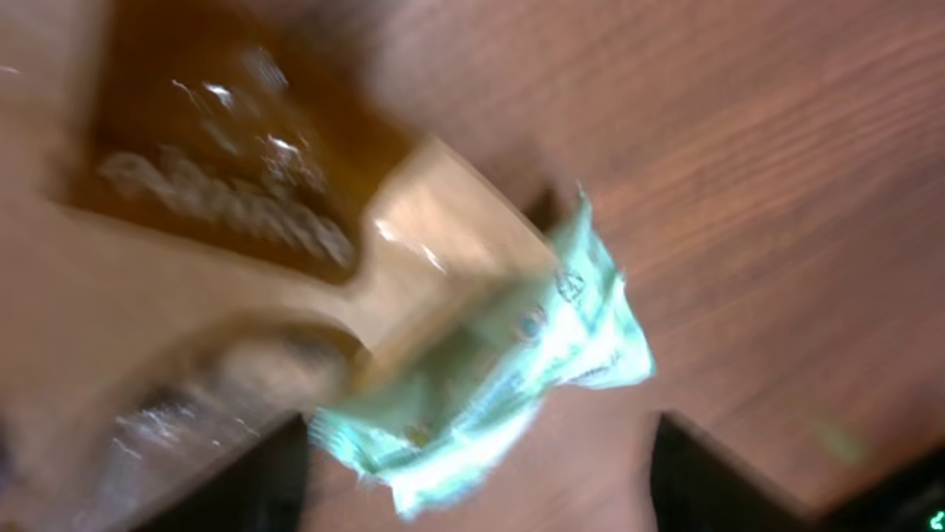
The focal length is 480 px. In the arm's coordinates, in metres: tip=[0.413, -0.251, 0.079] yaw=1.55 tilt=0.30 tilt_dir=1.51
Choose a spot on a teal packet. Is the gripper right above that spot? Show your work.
Teal packet: pixel (502, 371)
Going straight down, the gripper lands at: (401, 262)
Gap right in the image ~ 0.017 m
Gap up in the image ~ -0.009 m
Image right, in the arm's axes = (cos(yaw), sin(yaw)) = (cos(1.55), sin(1.55)) = (0.021, 1.000)
Image up, in the arm's axes = (-sin(yaw), cos(yaw)) = (-1.000, 0.021)
Move = gap right * image right + gap up * image up = 0.017 * (0.021, 1.000) + (-0.009) * (-1.000, 0.021) = (0.009, 0.017) m
Target = tip + move = (0.413, -0.251) + (0.009, 0.017) = (0.422, -0.234) m
Length of the move = sqrt(0.009**2 + 0.017**2) = 0.019 m
Lined up (within 0.02 m)? 0.019 < 0.02, so yes
